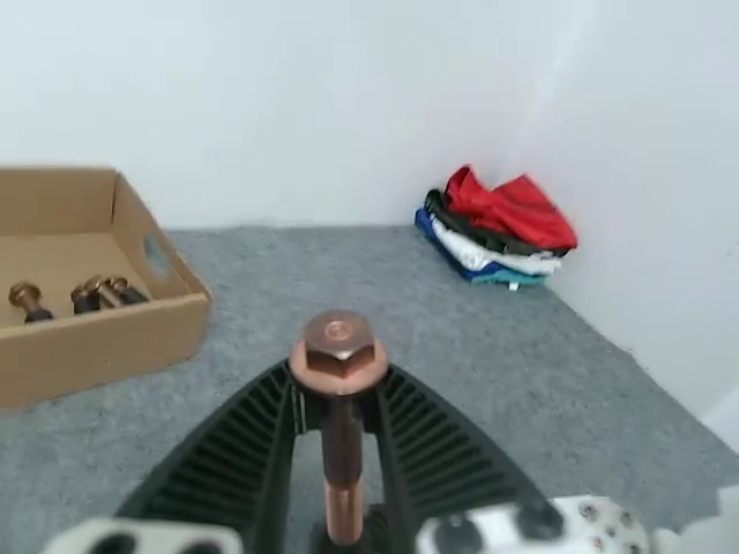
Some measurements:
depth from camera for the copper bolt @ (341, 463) 13 cm
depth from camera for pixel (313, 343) 12 cm
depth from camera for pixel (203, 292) 39 cm
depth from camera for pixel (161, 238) 43 cm
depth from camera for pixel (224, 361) 43 cm
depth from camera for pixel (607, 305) 69 cm
